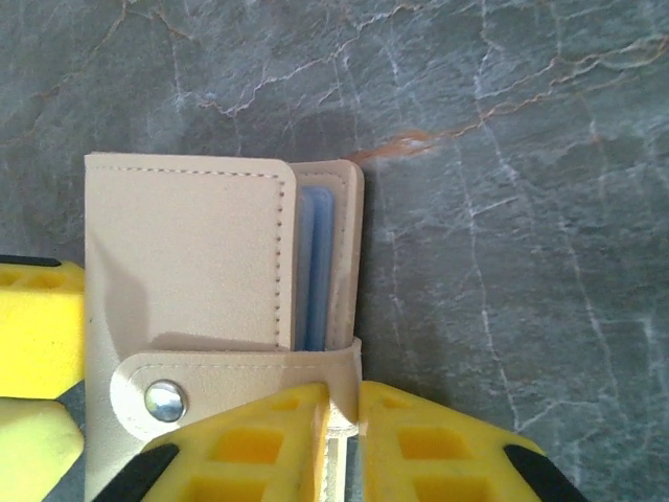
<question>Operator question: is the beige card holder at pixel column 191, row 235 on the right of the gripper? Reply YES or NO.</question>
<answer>NO</answer>
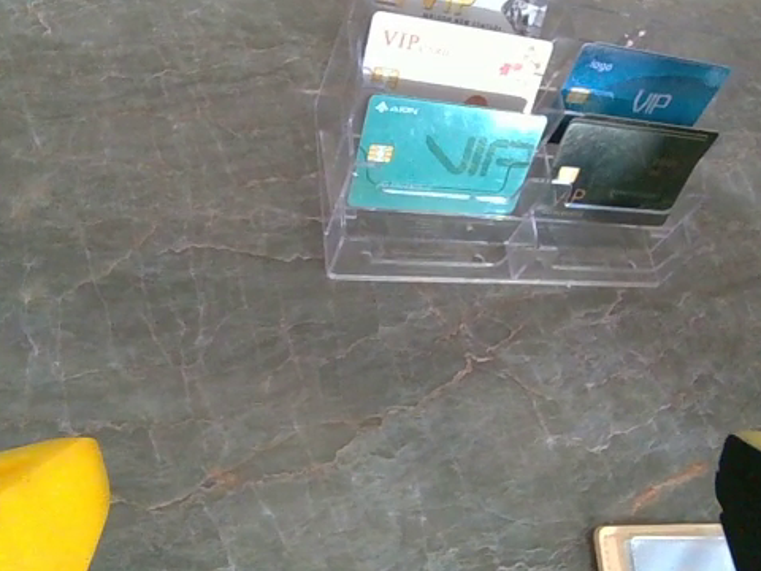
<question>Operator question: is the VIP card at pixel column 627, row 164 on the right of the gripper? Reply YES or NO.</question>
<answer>YES</answer>
